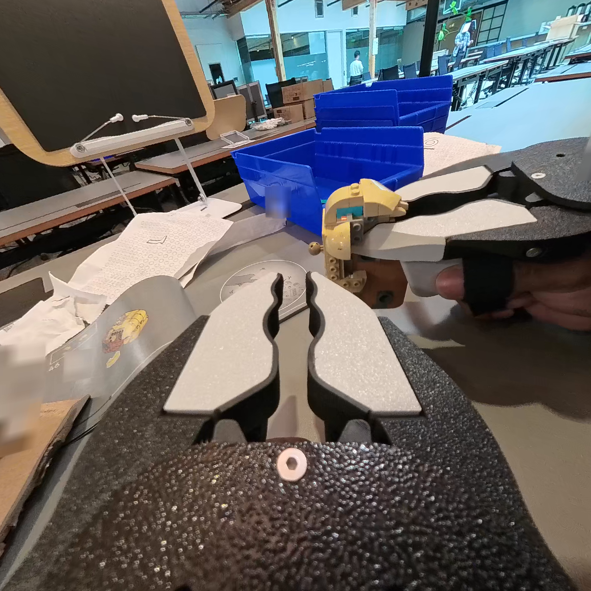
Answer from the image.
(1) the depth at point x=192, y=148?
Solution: 195.5 centimetres
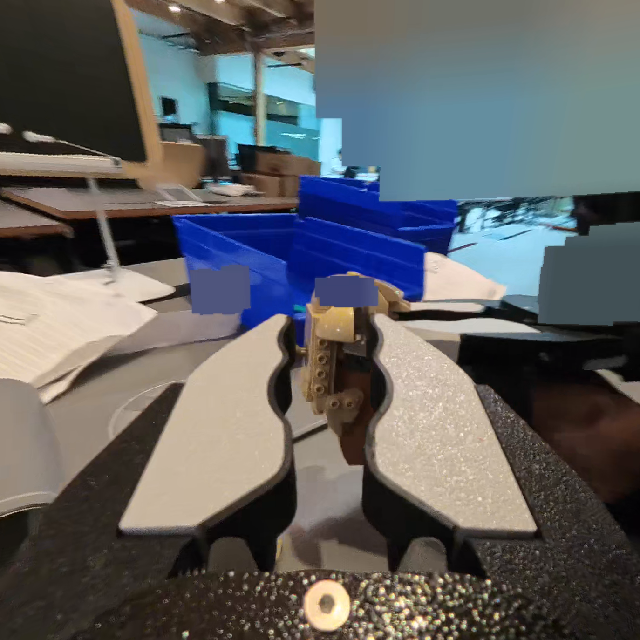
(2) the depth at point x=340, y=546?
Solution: 19.6 centimetres
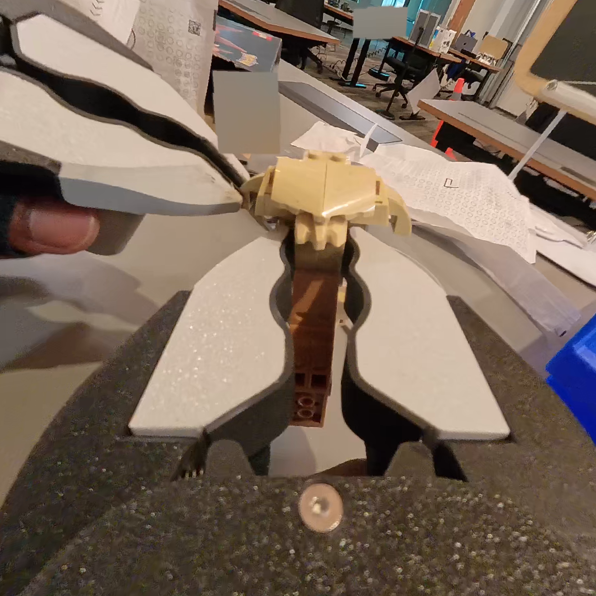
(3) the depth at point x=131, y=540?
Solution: 5.2 centimetres
